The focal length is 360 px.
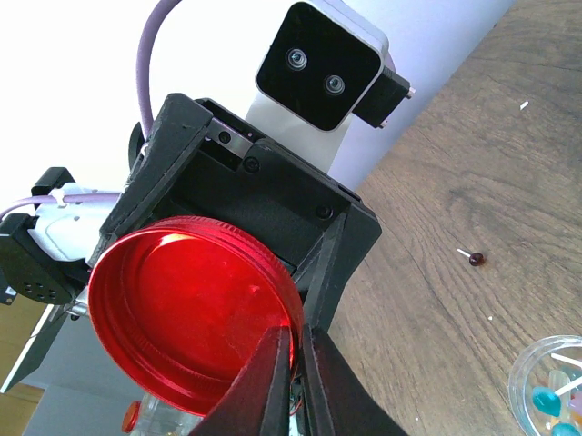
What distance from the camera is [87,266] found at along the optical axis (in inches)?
14.71

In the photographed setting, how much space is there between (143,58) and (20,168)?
612 mm

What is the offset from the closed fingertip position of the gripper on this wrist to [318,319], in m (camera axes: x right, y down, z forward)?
(0.008, -0.002, 0.019)

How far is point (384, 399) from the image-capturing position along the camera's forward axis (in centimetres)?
41.1

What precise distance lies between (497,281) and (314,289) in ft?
1.04

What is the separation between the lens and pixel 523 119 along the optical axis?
433 mm

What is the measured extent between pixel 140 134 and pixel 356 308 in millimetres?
399

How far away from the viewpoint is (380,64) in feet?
0.45

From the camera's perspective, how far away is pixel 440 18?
2.012ft

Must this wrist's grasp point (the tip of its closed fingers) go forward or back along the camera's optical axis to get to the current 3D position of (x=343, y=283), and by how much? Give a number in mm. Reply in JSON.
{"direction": "forward", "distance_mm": 36}

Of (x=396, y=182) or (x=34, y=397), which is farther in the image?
(x=34, y=397)

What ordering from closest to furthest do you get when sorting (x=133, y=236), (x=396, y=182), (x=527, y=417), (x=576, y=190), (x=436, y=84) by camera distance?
(x=133, y=236) → (x=527, y=417) → (x=576, y=190) → (x=396, y=182) → (x=436, y=84)

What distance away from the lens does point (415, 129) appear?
621 millimetres

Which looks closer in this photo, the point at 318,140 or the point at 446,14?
the point at 318,140

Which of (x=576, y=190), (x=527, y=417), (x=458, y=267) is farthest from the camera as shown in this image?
(x=458, y=267)

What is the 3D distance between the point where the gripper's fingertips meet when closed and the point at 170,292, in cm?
4.1

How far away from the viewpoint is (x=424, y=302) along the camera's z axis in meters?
0.43

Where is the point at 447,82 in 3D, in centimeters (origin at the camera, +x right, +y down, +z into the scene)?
(27.2, -23.3, 60.3)

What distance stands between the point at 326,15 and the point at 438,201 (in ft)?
1.35

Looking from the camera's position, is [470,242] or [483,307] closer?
[483,307]

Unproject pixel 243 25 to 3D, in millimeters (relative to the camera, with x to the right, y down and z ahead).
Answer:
(-76, -316, 580)

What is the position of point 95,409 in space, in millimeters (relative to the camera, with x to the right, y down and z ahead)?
(-1392, 1373, 2516)

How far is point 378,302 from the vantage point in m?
0.50

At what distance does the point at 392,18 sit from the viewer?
0.60 metres

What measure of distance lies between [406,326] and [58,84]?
646 mm

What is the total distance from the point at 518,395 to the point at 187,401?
18.9 cm

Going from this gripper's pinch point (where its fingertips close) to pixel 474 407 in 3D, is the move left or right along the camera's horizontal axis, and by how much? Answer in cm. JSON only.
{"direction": "right", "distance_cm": 17.0}
